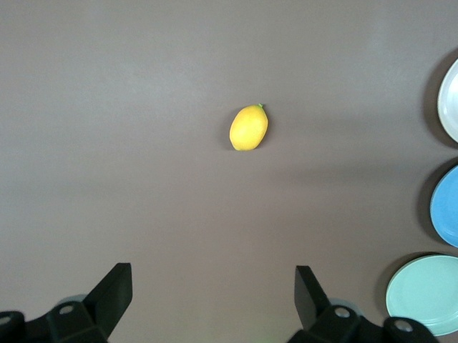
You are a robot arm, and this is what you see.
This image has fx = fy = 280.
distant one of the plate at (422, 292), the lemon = the plate
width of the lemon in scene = 66 mm
